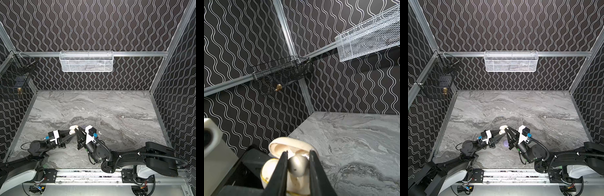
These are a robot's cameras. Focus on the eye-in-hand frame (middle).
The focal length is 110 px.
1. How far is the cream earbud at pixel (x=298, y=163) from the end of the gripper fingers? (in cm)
0.6 cm
